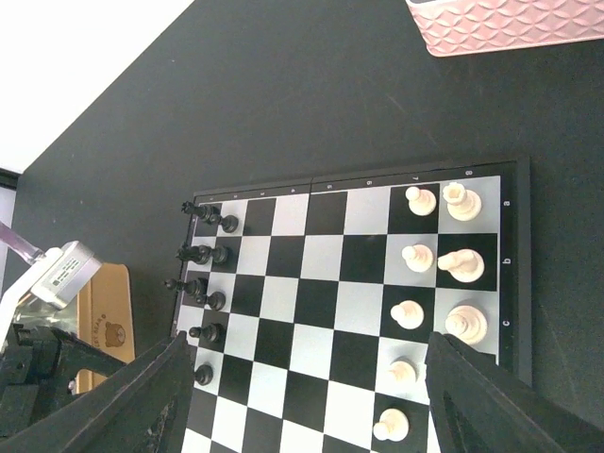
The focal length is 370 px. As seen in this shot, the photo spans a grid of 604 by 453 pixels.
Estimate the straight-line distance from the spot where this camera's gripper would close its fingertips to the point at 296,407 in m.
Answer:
0.168

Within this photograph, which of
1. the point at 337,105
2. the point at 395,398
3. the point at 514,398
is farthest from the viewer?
the point at 337,105

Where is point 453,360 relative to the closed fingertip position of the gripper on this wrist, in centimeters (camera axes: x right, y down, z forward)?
(3.0, -0.5, -1.8)

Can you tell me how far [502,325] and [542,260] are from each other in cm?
4.2

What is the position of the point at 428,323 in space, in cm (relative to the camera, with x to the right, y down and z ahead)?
(7.3, 5.4, 20.6)

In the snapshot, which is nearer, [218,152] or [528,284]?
[528,284]

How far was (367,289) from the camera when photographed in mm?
233

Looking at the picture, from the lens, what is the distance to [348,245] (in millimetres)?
248

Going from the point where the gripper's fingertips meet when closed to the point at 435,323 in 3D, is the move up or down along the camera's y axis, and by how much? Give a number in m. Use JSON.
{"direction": "down", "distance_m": 0.020}

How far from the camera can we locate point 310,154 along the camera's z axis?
307 mm

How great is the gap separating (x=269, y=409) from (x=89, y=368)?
0.123m

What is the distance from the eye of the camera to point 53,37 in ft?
1.838

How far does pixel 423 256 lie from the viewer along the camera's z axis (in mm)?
208

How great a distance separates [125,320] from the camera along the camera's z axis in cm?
39.2

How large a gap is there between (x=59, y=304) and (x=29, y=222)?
1.776 feet

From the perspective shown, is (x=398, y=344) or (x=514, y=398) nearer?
(x=514, y=398)

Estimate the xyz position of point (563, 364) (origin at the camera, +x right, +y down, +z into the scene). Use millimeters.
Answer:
(130, 67, 179)

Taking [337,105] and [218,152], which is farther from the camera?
[218,152]

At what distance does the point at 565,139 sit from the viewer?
20.2 cm

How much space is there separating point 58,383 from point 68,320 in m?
0.182

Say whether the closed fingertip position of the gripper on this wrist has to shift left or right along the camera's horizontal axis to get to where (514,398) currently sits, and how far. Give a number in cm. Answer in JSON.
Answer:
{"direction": "right", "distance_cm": 3.3}

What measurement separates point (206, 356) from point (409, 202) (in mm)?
200

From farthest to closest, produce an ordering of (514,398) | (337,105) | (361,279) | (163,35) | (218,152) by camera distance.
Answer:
1. (163,35)
2. (218,152)
3. (337,105)
4. (361,279)
5. (514,398)

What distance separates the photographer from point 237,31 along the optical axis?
1.375 feet

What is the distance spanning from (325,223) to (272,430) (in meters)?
0.146

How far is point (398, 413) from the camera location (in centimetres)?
19.9

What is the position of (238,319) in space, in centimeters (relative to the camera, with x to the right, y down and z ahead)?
(-4.7, 7.2, 28.8)
